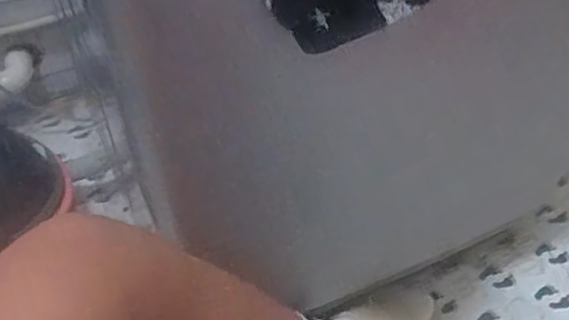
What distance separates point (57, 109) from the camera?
122.0 centimetres

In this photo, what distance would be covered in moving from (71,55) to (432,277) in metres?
0.760

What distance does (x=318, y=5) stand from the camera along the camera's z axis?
424 mm

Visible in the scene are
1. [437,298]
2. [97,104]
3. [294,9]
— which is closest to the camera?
[294,9]

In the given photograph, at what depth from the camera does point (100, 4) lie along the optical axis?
43.22 inches

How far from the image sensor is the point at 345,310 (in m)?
0.796

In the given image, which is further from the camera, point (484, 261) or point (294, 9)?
point (484, 261)

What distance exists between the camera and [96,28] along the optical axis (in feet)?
3.729

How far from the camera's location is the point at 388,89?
3.776ft

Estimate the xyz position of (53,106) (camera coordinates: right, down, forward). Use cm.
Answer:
(-45.4, -10.5, 121.9)

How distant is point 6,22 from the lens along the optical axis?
3.652 feet

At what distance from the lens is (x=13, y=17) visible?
1107mm

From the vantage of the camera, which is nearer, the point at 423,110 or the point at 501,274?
the point at 501,274

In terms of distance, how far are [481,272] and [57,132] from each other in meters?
0.802

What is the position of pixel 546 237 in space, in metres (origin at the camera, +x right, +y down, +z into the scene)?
(0.395, 0.117, 0.985)

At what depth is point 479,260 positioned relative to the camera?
959 mm

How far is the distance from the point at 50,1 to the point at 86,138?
257mm

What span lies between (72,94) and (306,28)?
905 mm

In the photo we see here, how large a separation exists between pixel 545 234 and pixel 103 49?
2.705 feet

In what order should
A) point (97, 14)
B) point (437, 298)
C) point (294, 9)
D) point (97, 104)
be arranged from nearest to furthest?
point (294, 9)
point (437, 298)
point (97, 14)
point (97, 104)

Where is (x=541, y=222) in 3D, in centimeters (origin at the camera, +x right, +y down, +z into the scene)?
(39.6, 9.6, 100.4)

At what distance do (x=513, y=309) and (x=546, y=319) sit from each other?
0.043m

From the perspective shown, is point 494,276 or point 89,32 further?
point 89,32
